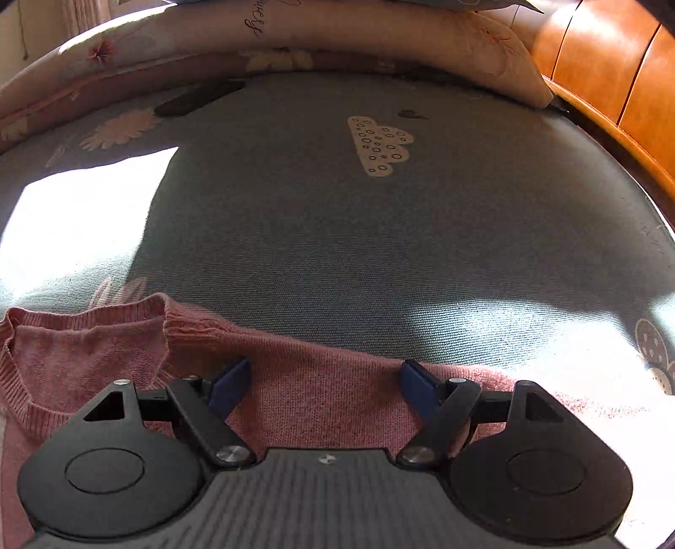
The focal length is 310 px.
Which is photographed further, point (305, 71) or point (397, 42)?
point (305, 71)

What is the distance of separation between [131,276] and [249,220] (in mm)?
99

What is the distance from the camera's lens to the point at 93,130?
1.267 feet

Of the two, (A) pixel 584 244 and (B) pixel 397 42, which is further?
(B) pixel 397 42

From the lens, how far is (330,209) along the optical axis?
0.24 m

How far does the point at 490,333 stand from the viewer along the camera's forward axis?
0.17 m

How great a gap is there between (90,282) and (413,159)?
0.31 m

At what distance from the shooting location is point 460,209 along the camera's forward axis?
24.4 cm

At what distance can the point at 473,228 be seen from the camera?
0.755ft

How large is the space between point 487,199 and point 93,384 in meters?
0.34

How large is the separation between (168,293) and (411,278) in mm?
159

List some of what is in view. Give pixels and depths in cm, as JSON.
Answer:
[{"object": "grey-blue bed sheet", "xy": [380, 237], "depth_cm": 22.0}, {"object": "collar", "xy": [83, 325], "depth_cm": 16.7}]

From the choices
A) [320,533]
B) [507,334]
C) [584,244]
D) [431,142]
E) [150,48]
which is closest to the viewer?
[320,533]

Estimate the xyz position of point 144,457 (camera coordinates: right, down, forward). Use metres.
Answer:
(-0.038, 0.035, 0.050)

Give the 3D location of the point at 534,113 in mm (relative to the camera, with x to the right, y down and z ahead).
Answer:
(412, -350, 448)

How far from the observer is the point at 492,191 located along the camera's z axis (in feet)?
0.87

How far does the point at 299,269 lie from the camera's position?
0.658 ft

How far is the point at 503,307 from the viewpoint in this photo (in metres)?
0.19
